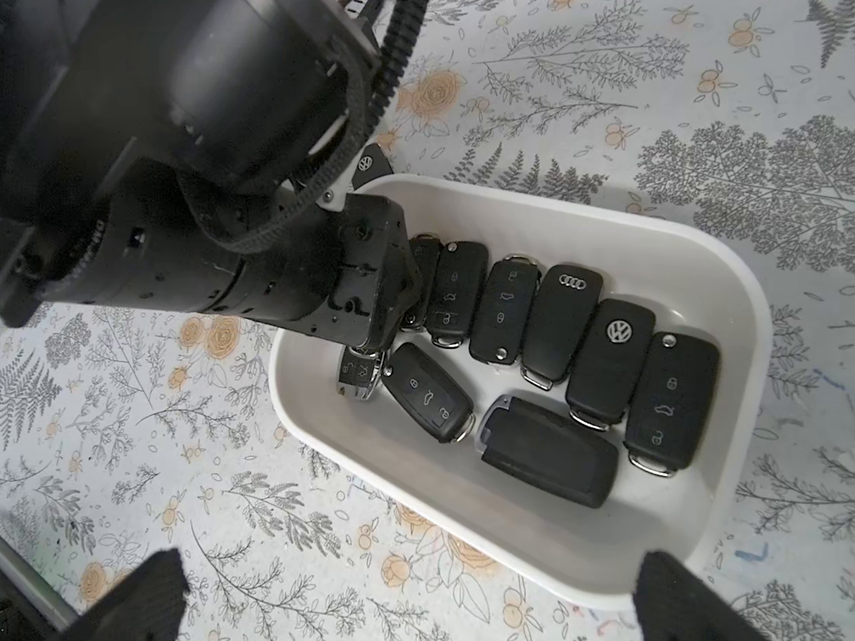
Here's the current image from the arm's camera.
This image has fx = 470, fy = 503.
### Identify the car key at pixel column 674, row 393 and give its position relative to the camera as x, y, z in millimetres, using the axes x right, y down, z forward.
[136, 39, 239]

